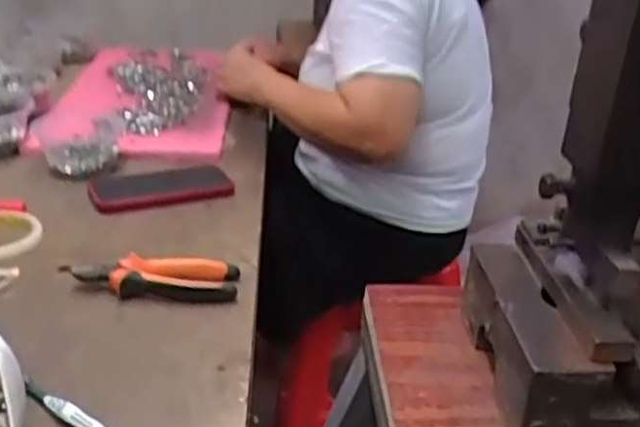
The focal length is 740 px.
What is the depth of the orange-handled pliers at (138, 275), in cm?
70.5
